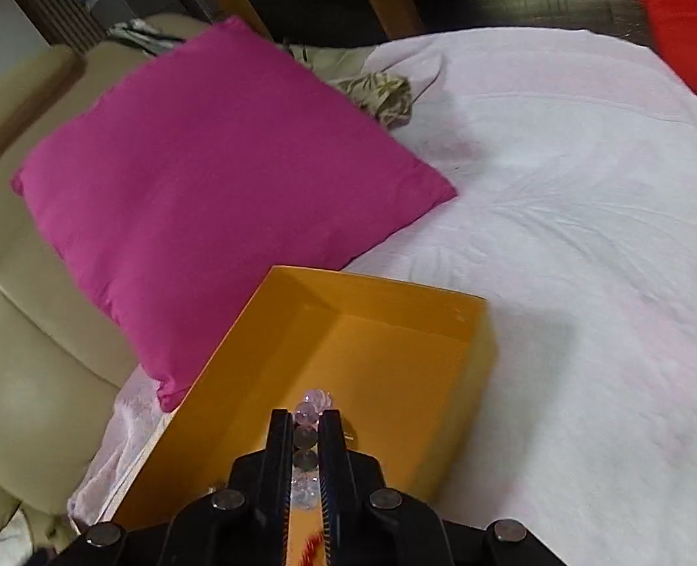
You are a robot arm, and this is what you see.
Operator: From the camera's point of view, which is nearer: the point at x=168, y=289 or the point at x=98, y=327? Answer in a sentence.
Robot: Weighing the point at x=168, y=289 against the point at x=98, y=327 for camera distance, the nearer is the point at x=168, y=289.
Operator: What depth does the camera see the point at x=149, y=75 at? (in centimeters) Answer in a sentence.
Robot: In this image, the depth of the point at x=149, y=75 is roughly 37.3 cm.
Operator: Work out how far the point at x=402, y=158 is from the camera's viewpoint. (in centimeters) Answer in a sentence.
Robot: From the lens, the point at x=402, y=158 is about 42.1 cm away.
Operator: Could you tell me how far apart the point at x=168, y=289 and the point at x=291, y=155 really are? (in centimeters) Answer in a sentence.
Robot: Measured in 3D, the distance from the point at x=168, y=289 to the point at x=291, y=155 is 17.2 cm.
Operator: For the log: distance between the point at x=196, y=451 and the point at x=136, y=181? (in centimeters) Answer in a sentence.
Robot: The straight-line distance between the point at x=196, y=451 and the point at x=136, y=181 is 25.4 cm.
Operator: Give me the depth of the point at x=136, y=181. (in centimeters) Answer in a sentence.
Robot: In camera coordinates, the point at x=136, y=181 has a depth of 33.5 cm.
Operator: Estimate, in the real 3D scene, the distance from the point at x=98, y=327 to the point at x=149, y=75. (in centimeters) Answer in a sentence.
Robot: From the point at x=98, y=327 to the point at x=149, y=75 it is 30.3 cm.
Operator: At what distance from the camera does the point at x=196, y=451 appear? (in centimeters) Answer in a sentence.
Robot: The distance between the lens and the point at x=196, y=451 is 30.1 cm.
